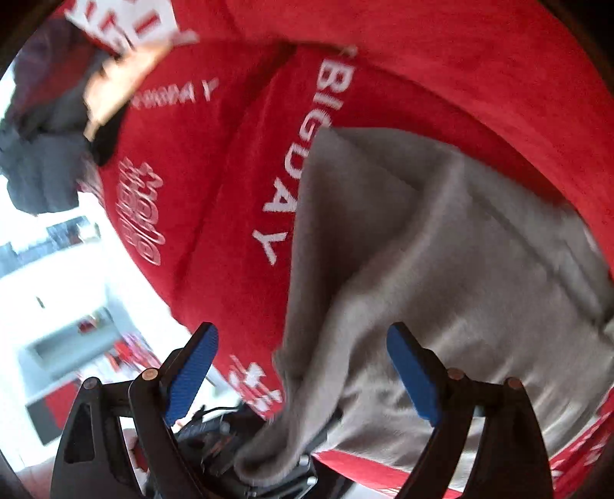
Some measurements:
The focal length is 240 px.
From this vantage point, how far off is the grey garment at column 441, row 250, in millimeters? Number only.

146

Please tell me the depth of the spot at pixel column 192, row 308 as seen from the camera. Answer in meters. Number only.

0.336

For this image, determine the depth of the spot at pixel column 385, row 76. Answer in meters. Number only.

0.136

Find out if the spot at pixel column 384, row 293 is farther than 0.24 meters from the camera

No

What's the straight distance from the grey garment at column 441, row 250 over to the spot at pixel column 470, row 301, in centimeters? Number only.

4.4

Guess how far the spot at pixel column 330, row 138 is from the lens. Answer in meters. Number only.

0.168

